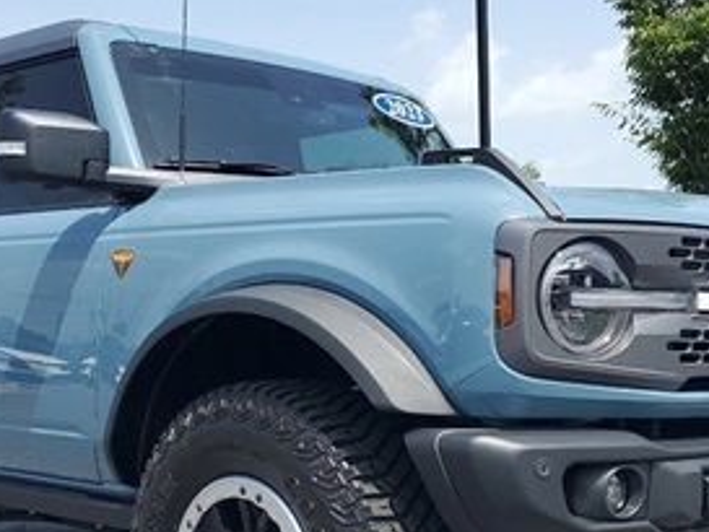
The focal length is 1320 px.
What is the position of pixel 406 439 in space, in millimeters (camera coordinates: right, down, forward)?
(113, 380, 2882)

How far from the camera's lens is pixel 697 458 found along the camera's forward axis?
2941mm

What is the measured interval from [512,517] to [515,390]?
0.27m

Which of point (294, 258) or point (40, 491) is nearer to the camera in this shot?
point (294, 258)

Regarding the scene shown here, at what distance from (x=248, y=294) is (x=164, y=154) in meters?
0.87

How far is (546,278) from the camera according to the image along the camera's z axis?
284cm

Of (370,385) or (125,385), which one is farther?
(125,385)

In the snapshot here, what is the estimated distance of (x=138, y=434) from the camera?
3.69 m

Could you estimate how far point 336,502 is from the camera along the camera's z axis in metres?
2.93

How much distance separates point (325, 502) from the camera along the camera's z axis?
9.66 ft

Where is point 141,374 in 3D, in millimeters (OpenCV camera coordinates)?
(-578, 296, 3556)

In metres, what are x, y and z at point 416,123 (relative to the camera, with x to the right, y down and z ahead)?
(0.22, -0.52, 4.90)

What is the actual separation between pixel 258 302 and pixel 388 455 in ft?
1.60

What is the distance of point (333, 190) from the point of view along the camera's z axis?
3.24m

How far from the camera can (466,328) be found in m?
2.86

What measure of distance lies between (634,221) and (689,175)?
8227 mm

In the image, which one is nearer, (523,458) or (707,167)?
(523,458)

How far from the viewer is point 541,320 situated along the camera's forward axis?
9.23ft

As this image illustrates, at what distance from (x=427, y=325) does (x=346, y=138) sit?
168 centimetres

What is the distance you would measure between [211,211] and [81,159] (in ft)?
1.25

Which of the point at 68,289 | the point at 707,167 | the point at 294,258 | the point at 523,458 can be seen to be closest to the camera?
the point at 523,458

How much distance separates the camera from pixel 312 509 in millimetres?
2969

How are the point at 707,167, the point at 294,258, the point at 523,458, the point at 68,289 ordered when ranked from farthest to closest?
the point at 707,167 → the point at 68,289 → the point at 294,258 → the point at 523,458
